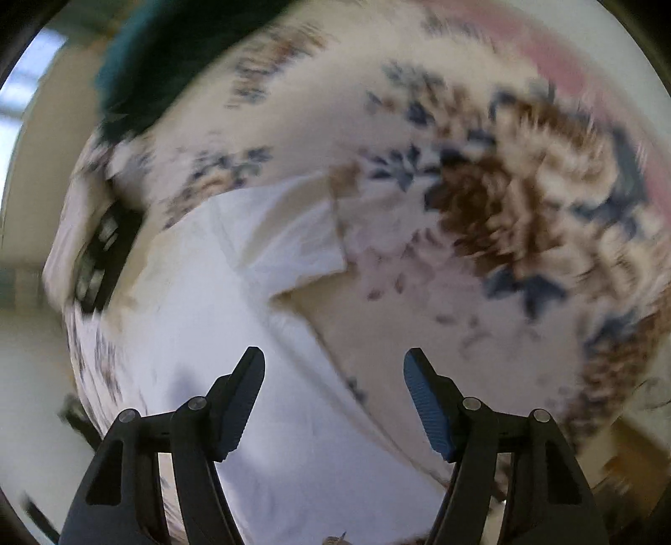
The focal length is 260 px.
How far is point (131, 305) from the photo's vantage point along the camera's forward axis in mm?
293

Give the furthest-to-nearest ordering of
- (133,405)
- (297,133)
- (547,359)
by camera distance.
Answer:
(133,405) → (297,133) → (547,359)

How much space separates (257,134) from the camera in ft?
0.740

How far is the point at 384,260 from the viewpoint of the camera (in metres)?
0.184

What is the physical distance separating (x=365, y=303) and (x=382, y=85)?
20.2 cm

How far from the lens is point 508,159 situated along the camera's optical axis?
0.501ft

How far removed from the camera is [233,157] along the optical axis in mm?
236

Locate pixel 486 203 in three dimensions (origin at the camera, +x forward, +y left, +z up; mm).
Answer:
(160, -113, 59)

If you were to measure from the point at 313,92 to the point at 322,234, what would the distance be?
0.156m

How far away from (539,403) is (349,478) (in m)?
0.176

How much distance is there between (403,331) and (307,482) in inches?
7.00

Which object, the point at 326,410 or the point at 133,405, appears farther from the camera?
the point at 133,405

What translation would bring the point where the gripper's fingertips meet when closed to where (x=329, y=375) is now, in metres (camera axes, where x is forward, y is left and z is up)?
(0.066, 0.005, -0.037)

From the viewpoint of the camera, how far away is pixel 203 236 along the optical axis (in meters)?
0.241

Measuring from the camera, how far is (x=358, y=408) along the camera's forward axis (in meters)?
0.186

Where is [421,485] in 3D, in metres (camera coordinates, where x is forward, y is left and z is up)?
(0.164, -0.077, -0.179)

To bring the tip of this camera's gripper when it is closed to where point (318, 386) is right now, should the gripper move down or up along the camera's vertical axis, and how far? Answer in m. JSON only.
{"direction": "down", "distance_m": 0.048}

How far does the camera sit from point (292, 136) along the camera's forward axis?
0.212m

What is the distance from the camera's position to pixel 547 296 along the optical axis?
142 millimetres

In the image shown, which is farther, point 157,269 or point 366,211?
point 157,269

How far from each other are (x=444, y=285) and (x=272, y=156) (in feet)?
0.620

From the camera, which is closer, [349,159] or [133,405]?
[349,159]

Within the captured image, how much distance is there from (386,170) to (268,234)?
112 millimetres

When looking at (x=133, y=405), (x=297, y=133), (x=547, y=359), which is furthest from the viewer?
(x=133, y=405)

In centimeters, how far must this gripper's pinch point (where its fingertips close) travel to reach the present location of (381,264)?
8.2

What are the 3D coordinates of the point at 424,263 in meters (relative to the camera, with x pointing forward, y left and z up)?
(0.175, -0.065, 0.014)

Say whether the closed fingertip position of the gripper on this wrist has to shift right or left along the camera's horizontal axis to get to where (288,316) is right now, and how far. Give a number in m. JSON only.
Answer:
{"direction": "left", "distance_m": 0.038}
